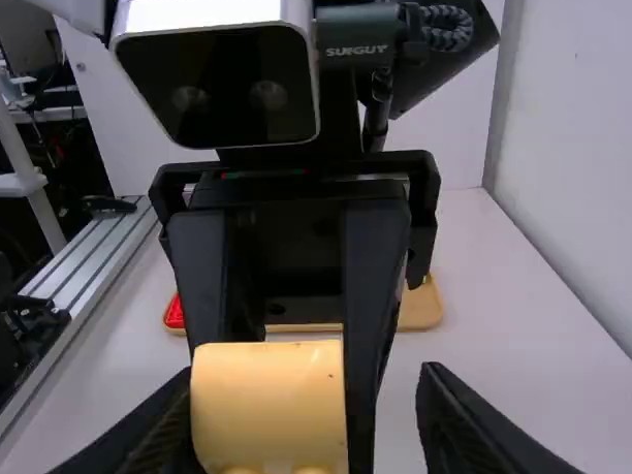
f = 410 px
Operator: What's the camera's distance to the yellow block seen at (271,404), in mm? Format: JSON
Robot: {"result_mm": 79}
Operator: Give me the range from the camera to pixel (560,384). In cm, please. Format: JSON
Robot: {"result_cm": 43.0}
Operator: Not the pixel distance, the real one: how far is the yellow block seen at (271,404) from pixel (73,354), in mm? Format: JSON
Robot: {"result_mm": 541}
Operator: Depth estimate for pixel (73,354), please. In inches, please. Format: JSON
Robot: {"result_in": 20.2}
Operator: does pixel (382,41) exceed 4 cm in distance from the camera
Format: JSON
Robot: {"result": true}
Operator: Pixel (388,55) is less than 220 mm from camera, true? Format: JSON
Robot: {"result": true}
